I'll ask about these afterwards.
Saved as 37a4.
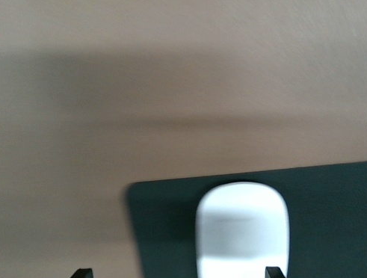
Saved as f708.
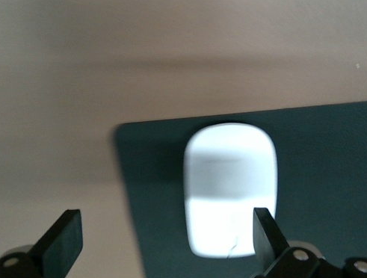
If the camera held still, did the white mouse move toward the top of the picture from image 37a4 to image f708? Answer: Yes
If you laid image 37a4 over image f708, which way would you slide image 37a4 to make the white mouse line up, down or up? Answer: Up
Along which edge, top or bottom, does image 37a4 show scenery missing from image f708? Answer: Top
